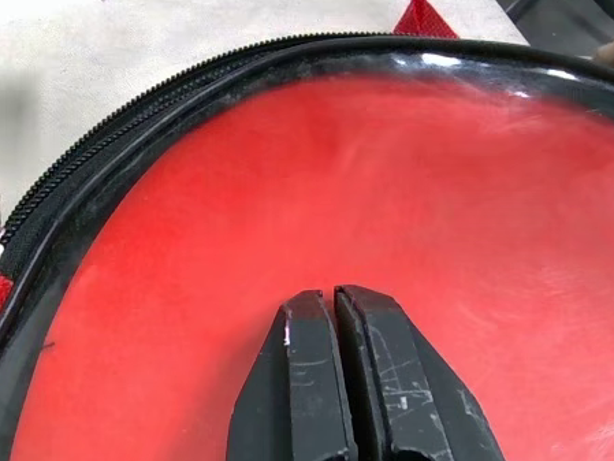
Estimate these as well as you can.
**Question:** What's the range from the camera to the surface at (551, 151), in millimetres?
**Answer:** 134 mm

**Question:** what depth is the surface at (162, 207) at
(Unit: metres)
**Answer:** 0.110 m

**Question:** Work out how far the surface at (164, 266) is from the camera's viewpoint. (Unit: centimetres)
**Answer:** 10.4 cm

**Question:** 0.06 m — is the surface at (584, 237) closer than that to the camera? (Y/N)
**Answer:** N

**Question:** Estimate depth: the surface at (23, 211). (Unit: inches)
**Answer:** 3.9 in

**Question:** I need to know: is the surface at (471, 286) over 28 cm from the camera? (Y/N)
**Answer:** N

